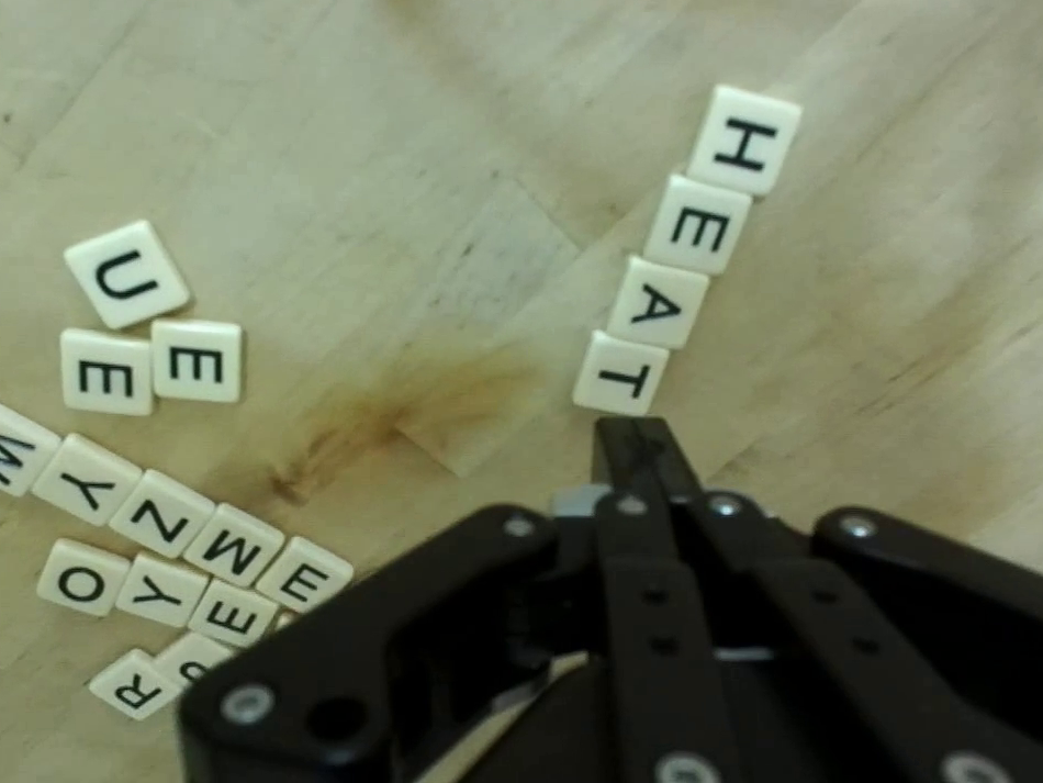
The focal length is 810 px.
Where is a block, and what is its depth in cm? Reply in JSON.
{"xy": [121, 265], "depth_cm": 16.6}
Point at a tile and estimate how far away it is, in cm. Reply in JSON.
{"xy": [751, 120], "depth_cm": 16.6}
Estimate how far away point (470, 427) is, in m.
0.196
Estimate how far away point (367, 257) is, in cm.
17.3
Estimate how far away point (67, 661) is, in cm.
22.1
